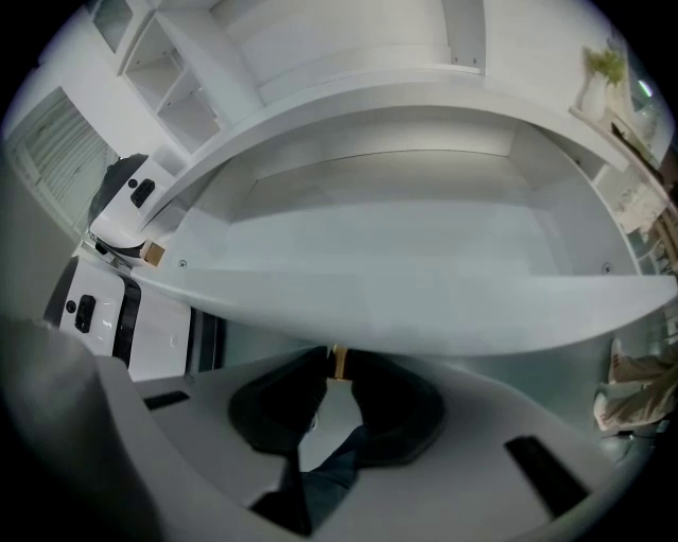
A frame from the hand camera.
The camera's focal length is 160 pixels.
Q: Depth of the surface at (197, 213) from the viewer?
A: 208 mm
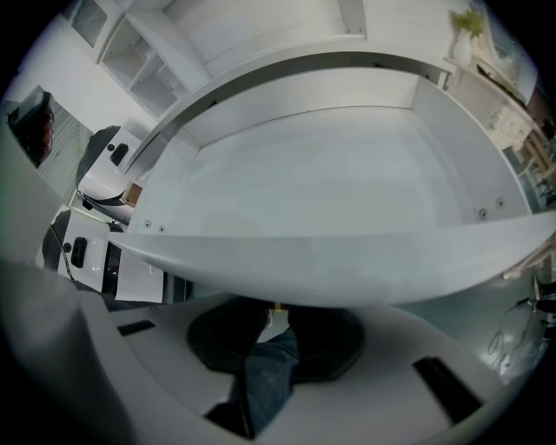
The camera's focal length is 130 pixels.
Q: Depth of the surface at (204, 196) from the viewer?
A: 225 mm
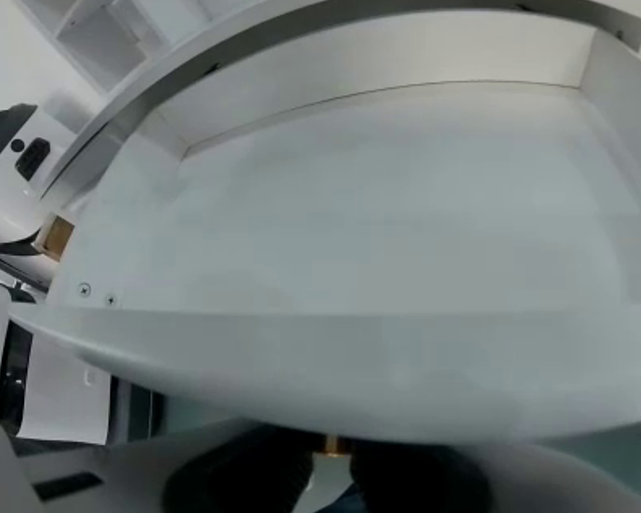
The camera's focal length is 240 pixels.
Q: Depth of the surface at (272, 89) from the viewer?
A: 249 mm
